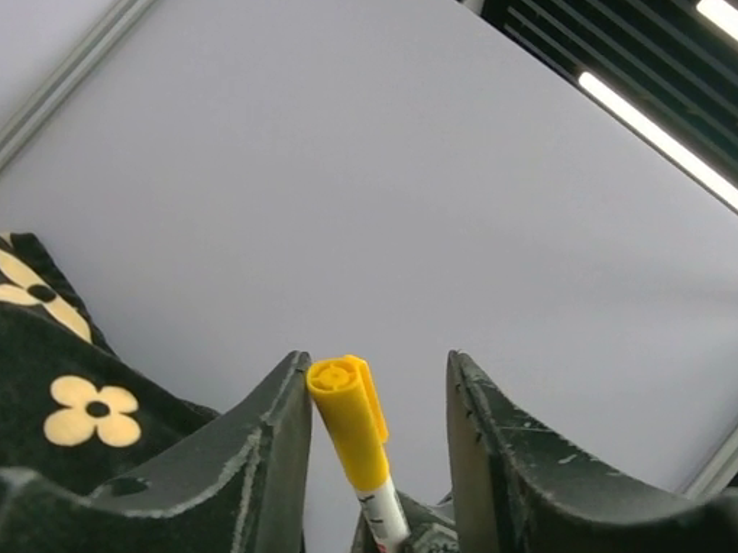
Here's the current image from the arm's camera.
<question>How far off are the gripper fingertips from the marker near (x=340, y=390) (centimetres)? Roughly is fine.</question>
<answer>2 cm</answer>
